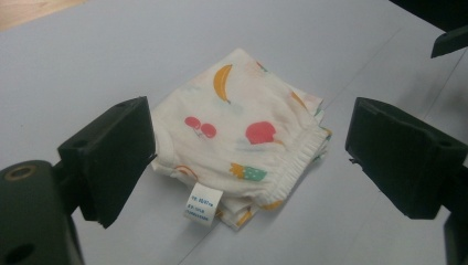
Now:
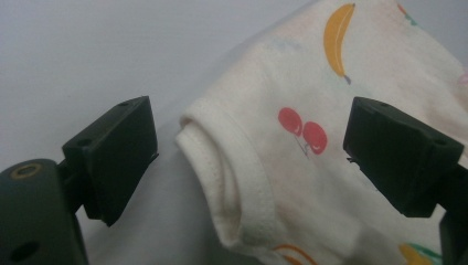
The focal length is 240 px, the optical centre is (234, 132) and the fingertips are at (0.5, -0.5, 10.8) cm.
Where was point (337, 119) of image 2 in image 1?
[222, 121]
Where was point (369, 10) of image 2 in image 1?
[241, 66]
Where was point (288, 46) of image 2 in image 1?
[192, 89]
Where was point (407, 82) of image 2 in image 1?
[263, 100]
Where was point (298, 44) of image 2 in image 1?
[198, 87]
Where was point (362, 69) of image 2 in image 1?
[237, 96]
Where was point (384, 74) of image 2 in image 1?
[250, 97]
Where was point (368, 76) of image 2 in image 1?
[241, 99]
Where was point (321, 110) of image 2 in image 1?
[213, 117]
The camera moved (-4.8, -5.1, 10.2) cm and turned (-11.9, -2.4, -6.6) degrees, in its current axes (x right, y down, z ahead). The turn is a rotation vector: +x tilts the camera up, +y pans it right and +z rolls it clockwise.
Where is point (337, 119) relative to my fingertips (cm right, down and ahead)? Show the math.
Match in image 1: (222, 121)
Lens distortion: small
Without the rotation = (222, 121) rotated by (11.9, 2.4, 6.6) degrees = (236, 69)
Disparity in x = 236 - 337 = -101 px
Pixels from centre = 236 - 234 = 2 px
Depth = (focal length * move right - pixels from centre * move ahead) / disparity = (240 * (-4.8) - 2 * 10.2) / (-101) = (-1152 - 20.4) / (-101) = -1172.4 / (-101) = 11.6 cm
Right of the camera = (x - centre x) * depth / focal length = (337 - 234) * 11.6 / 240 = 5.0 cm
Down from the camera = (y - centre y) * depth / focal length = (119 - 132) * 11.6 / 240 = -0.6 cm
From the fingertips = (right, down, depth) - fingertips = (5.0, -0.6, 11.6) - (0.5, -0.5, 10.8) = (4.5, -0.1, 0.8) cm
Is that point where the fingertips would close? maybe
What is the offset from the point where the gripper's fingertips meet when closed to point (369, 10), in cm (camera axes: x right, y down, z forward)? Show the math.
Match in image 1: (241, 66)
Lens distortion: small
Without the rotation = (241, 66) rotated by (11.9, 2.4, 6.6) degrees = (263, 10)
Disparity in x = 263 - 369 = -106 px
Pixels from centre = 263 - 234 = 29 px
Depth = (focal length * move right - pixels from centre * move ahead) / disparity = (240 * (-4.8) - 29 * 10.2) / (-106) = (-1152 - 295.8) / (-106) = -1447.8 / (-106) = 13.7 cm
Right of the camera = (x - centre x) * depth / focal length = (369 - 234) * 13.7 / 240 = 7.7 cm
Down from the camera = (y - centre y) * depth / focal length = (10 - 132) * 13.7 / 240 = -7.0 cm
From the fingertips = (right, down, depth) - fingertips = (7.7, -7.0, 13.7) - (0.5, -0.5, 10.8) = (7.2, -6.5, 2.9) cm
Is that point where the fingertips would close? no
